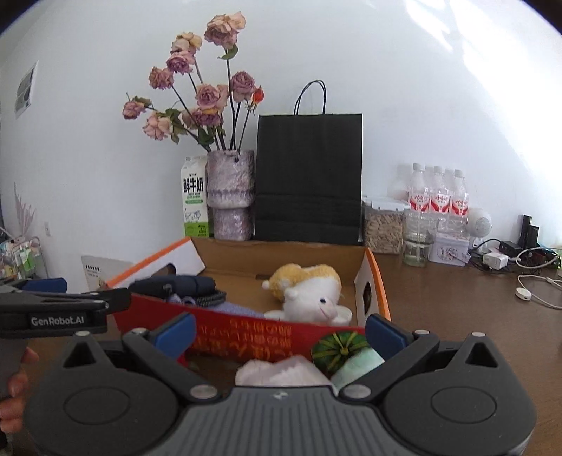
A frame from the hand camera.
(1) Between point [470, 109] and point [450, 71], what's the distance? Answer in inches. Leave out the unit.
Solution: 4.9
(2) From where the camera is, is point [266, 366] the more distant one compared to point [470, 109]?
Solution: nope
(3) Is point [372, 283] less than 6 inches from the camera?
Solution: nope
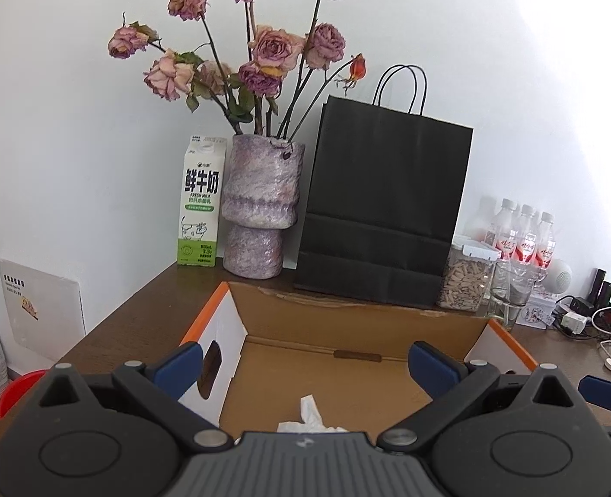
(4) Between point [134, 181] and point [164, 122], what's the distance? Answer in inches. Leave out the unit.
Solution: 5.8
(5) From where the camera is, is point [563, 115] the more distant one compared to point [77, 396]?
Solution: yep
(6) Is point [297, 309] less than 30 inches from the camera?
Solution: yep
